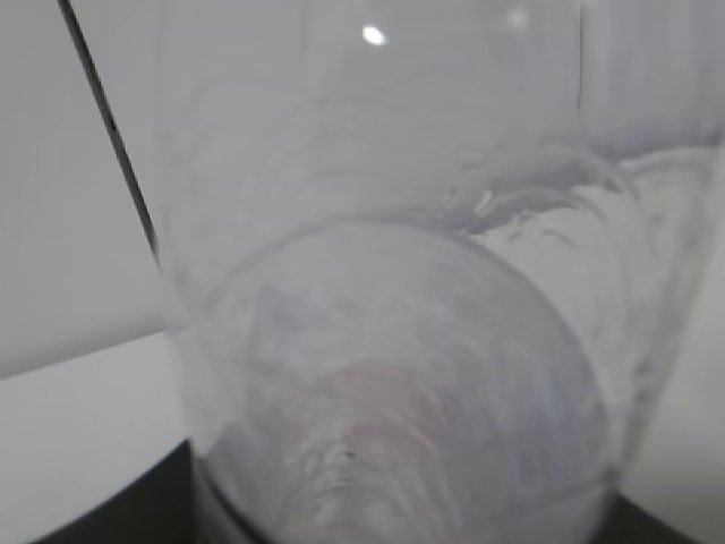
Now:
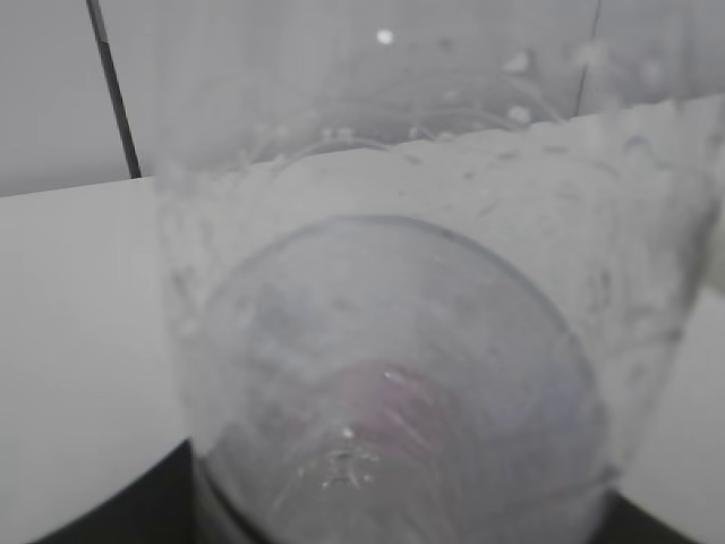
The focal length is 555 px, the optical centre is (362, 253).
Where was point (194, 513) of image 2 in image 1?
on the gripper
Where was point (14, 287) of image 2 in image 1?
[89, 458]
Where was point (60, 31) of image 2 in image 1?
[108, 216]
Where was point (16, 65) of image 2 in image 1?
[72, 250]
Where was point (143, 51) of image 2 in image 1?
[179, 219]
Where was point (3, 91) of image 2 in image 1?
[63, 273]
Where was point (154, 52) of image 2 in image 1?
[188, 218]
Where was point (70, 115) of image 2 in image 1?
[121, 282]
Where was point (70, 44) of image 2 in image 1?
[117, 225]
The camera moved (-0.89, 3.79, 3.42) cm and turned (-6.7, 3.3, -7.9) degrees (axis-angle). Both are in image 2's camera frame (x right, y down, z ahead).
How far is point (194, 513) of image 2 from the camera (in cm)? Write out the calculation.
Same point in image 1: it moves with the camera, so can't triangulate
Depth by eye ≈ 7.1 cm
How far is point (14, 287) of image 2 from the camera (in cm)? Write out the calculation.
Same point in image 1: (89, 458)
Lens distortion: small
Without the rotation = (89, 458) rotated by (6.7, -3.3, 7.9) degrees = (36, 351)
Disparity in y = 351 − 287 = 64 px
Pixels from centre = 351 − 253 = 98 px
Depth = (focal length × move down − pixels from centre × move ahead) ÷ disparity = (555 × 3.79 − 98 × 3.42) ÷ 64 = (2103.45 − 335.16) ÷ 64 = 1768.29 ÷ 64 = 27.6 cm
